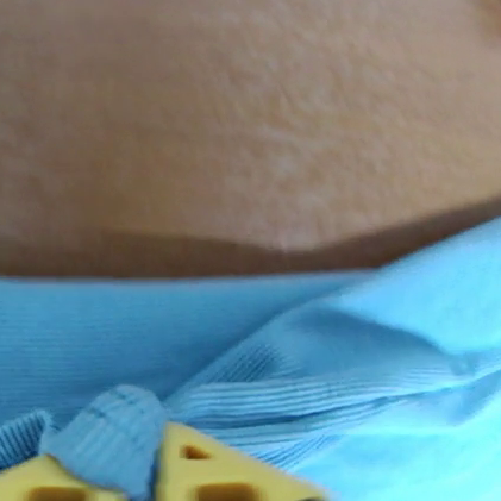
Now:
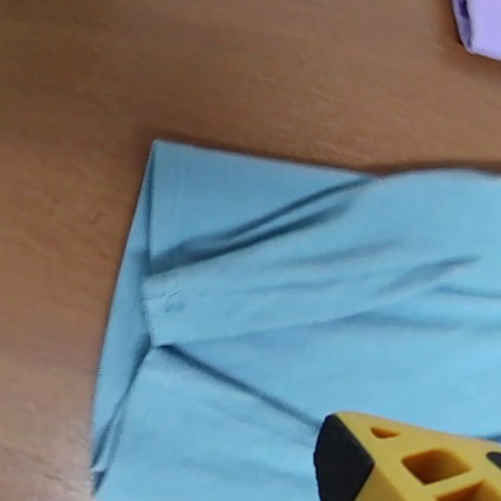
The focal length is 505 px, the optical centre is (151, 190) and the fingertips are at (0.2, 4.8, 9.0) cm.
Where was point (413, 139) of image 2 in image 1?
[447, 196]
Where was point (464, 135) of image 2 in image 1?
out of view
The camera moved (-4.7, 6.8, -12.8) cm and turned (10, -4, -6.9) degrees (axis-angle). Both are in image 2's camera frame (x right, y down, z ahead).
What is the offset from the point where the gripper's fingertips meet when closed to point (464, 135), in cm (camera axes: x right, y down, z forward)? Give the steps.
In image 1: out of view, so can't triangulate
Depth: about 26.1 cm
Right of the camera: about 19.3 cm
Down from the camera: about -3.4 cm
Offset = (right, down, depth) - fingertips = (19.3, -3.4, 26.1) - (0.2, 4.8, 9.0) = (19.1, -8.2, 17.1) cm
Between the fingers? no
